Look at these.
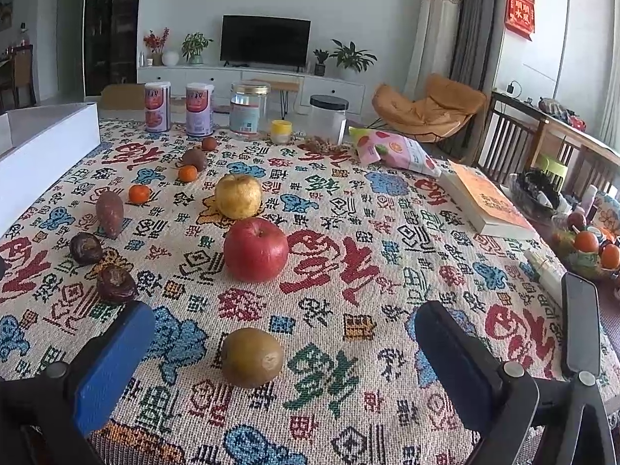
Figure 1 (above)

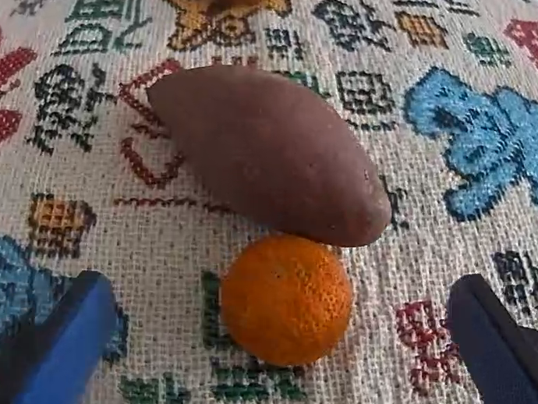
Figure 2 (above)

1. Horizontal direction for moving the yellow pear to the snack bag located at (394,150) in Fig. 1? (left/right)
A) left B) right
B) right
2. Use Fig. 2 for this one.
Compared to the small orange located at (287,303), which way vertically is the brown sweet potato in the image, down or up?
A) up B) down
A) up
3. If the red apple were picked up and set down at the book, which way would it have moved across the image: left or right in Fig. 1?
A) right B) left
A) right
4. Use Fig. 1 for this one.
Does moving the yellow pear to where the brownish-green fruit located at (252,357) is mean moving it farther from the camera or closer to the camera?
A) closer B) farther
A) closer
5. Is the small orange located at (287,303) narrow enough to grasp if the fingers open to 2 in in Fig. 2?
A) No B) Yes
B) Yes
